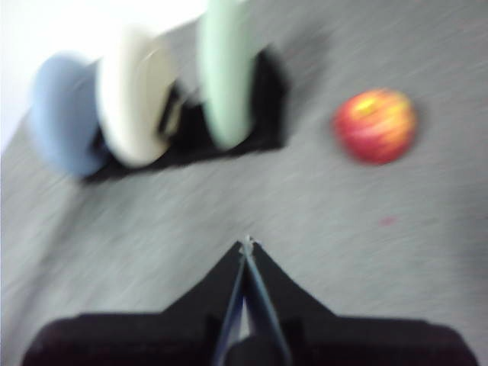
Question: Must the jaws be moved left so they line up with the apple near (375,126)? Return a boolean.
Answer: false

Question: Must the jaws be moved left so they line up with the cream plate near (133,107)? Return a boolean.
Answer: true

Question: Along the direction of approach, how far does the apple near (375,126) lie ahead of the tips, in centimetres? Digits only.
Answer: 21.5

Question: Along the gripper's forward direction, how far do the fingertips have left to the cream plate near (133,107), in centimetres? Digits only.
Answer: 32.1

